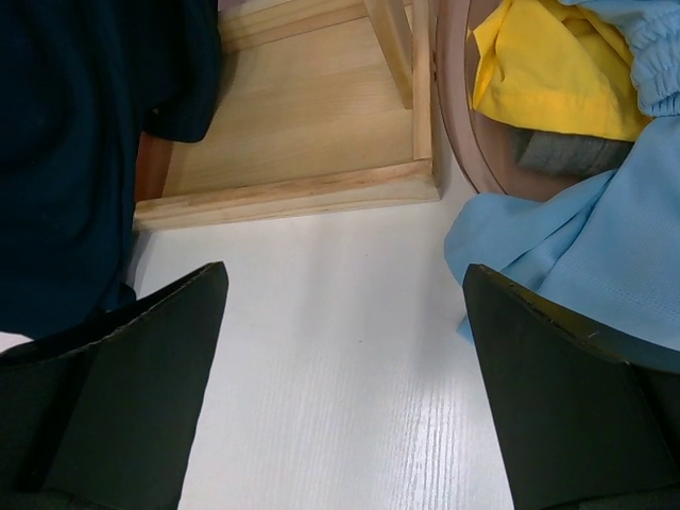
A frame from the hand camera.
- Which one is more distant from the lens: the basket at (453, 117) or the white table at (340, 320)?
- The white table
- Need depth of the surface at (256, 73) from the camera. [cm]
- 48.8 cm
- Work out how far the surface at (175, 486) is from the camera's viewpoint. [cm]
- 10.2 cm
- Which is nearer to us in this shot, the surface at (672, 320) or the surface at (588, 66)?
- The surface at (672, 320)
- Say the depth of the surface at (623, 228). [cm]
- 21.8 cm
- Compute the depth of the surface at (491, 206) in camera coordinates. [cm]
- 22.2 cm
